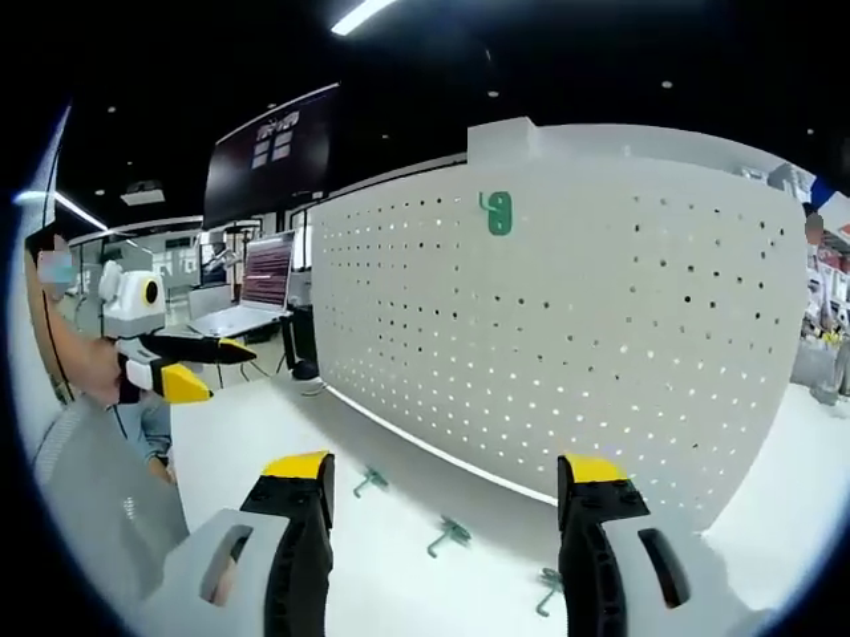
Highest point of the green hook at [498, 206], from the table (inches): 13.1
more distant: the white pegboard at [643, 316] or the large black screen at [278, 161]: large black screen
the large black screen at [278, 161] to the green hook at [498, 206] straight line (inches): 27.3
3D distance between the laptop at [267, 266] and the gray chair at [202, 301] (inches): 147.7
